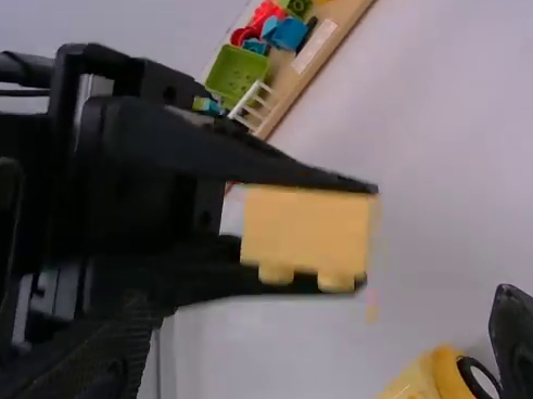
The planar move that aligns the end effector with the pale yellow block at 315,231 is 0.1 centimeters left and 0.8 centimeters up.
Counting only the direction the gripper points, the pale yellow block at 315,231 is ahead of the jaw tips by 1.9 centimeters.
